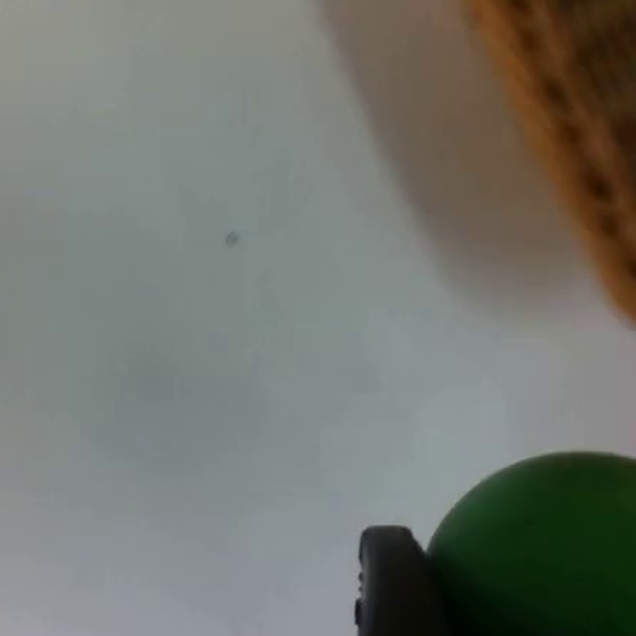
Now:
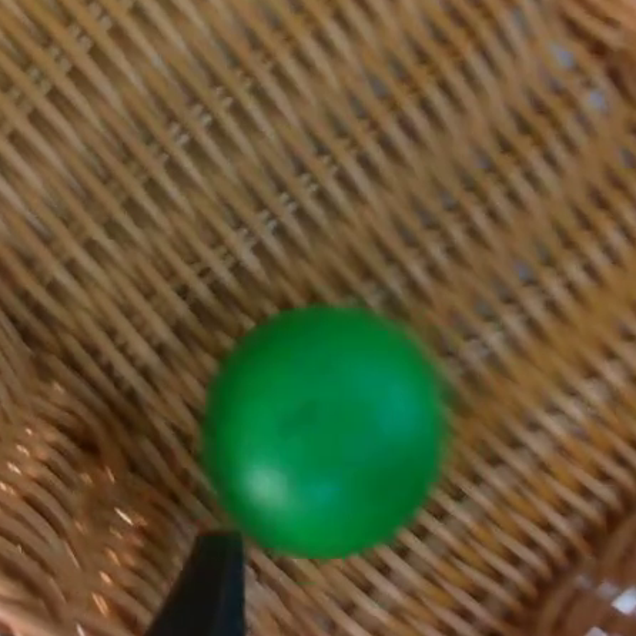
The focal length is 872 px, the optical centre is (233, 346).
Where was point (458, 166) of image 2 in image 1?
out of view
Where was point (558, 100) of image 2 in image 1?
out of view
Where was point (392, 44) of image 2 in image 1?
out of view
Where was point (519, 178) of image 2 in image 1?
out of view
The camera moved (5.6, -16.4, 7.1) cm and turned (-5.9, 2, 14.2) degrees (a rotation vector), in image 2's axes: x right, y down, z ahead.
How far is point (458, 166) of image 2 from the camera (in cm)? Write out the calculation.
Same point in image 1: out of view, so can't triangulate
Depth ≈ 17.8 cm
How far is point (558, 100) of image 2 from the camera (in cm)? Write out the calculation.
Same point in image 1: out of view, so can't triangulate
Depth ≈ 17.9 cm
